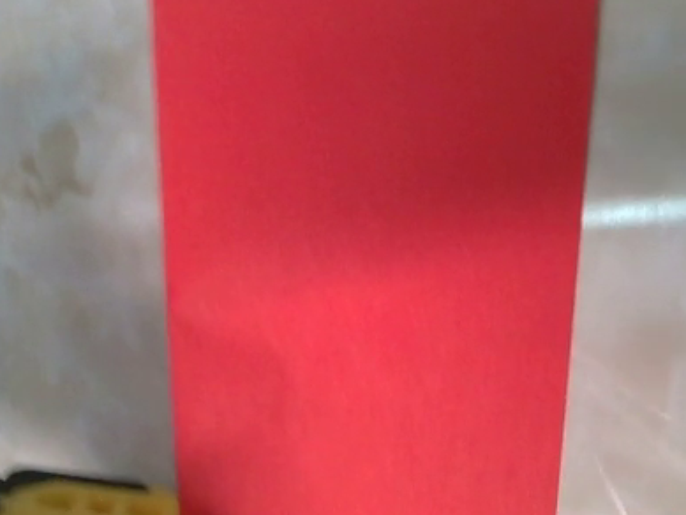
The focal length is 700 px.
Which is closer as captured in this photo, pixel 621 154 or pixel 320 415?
pixel 621 154

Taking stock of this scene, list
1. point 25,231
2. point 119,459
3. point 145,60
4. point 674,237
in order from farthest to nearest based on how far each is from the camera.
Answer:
point 25,231, point 119,459, point 145,60, point 674,237

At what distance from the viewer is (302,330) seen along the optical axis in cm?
17.3

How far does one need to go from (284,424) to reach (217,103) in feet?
0.28

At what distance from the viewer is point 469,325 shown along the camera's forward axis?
0.489ft

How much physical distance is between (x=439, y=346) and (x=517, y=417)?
23 mm

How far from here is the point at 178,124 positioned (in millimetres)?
195

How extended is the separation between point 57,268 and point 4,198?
0.04 meters

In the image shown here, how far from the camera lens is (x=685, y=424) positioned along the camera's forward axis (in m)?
0.12

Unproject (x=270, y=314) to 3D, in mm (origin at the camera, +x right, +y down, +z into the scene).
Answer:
(-18, 15, 178)

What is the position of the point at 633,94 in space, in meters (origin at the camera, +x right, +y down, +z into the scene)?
(0.052, -0.029, 0.124)

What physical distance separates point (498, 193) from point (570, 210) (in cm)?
1.6

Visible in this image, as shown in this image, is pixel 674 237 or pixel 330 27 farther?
pixel 330 27

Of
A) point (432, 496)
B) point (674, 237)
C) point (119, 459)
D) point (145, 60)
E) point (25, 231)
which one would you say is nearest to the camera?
point (674, 237)

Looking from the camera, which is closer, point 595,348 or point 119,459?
point 595,348

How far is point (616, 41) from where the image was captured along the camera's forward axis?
126 mm

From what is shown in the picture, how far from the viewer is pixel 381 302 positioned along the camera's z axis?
0.16 meters

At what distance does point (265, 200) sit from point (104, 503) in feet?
0.30

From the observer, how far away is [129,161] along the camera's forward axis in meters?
0.22

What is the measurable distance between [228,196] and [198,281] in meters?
0.03

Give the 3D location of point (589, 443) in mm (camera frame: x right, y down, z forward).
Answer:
(49, 37, 135)

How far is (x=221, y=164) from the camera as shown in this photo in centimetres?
18.6

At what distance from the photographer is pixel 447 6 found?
5.70 inches
